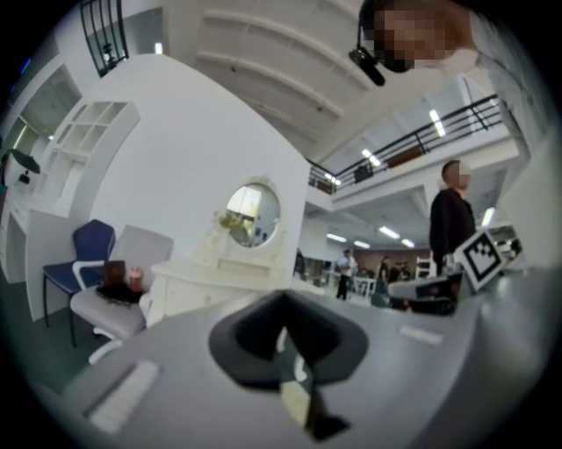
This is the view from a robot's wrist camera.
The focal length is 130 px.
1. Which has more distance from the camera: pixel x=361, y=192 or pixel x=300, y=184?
Pixel x=361, y=192
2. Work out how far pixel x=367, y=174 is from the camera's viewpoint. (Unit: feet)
9.7 ft
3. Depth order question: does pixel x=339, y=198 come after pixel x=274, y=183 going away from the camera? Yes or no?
Yes
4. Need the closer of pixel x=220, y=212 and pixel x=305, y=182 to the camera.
Pixel x=220, y=212
